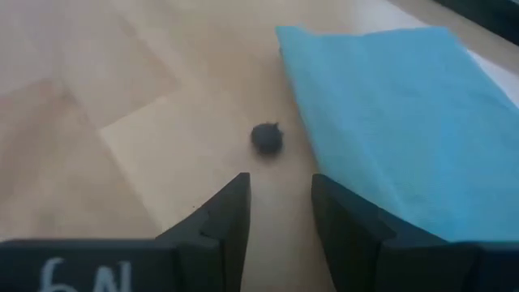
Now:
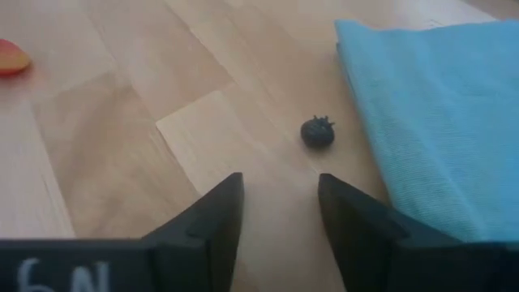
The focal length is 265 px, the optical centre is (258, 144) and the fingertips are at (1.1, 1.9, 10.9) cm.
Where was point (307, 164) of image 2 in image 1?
[259, 171]
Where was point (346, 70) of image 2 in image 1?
[290, 75]
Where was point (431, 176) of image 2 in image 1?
[367, 176]
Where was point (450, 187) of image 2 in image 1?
[384, 188]
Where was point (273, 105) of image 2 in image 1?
[221, 110]
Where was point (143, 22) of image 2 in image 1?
[86, 25]
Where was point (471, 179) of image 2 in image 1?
[407, 177]
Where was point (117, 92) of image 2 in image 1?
[55, 99]
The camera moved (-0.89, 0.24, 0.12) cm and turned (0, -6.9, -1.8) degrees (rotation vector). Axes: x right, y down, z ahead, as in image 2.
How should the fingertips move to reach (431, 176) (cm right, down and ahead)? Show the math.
In image 1: (367, 176)
Lens distortion: small
Without the rotation = (367, 176) rotated by (0, 6.9, 1.8) degrees = (405, 182)
Shift in x = 405 - 431 = -26 px
Pixels from centre = 405 - 258 = 147 px
Depth = (focal length * move right - pixels from centre * move ahead) / shift = (265 * (-0.89) - 147 * 0.12) / (-26) = (-235.85 - 17.64) / (-26) = -253.49 / (-26) = 9.7 cm
Right of the camera = (x - centre x) * depth / focal length = (431 - 258) * 9.7 / 265 = 6.3 cm
Down from the camera = (y - centre y) * depth / focal length = (176 - 144) * 9.7 / 265 = 1.2 cm
From the fingertips = (right, down, depth) - fingertips = (6.3, 1.2, 9.7) - (1.1, 1.9, 10.9) = (5.2, -0.7, -1.2) cm
Would the fingertips close on that exact spot? no
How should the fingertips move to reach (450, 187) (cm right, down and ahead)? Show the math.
In image 1: (384, 188)
Lens distortion: small
Without the rotation = (384, 188) rotated by (0, 6.9, 1.8) degrees = (424, 196)
Shift in x = 424 - 450 = -26 px
Pixels from centre = 424 - 258 = 166 px
Depth = (focal length * move right - pixels from centre * move ahead) / shift = (265 * (-0.89) - 166 * 0.12) / (-26) = (-235.85 - 19.92) / (-26) = -255.77 / (-26) = 9.8 cm
Right of the camera = (x - centre x) * depth / focal length = (450 - 258) * 9.8 / 265 = 7.1 cm
Down from the camera = (y - centre y) * depth / focal length = (187 - 144) * 9.8 / 265 = 1.6 cm
From the fingertips = (right, down, depth) - fingertips = (7.1, 1.6, 9.8) - (1.1, 1.9, 10.9) = (6.0, -0.3, -1.1) cm
Would the fingertips close on that exact spot? no
